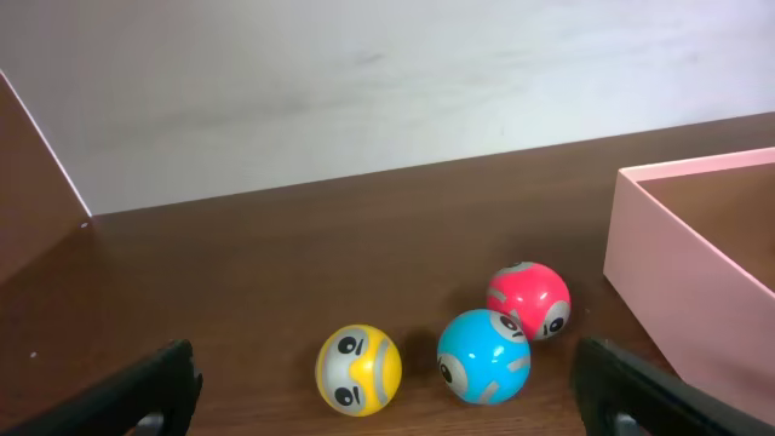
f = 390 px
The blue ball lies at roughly 23.3 cm from the camera.
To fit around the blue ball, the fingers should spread 5.6 cm.
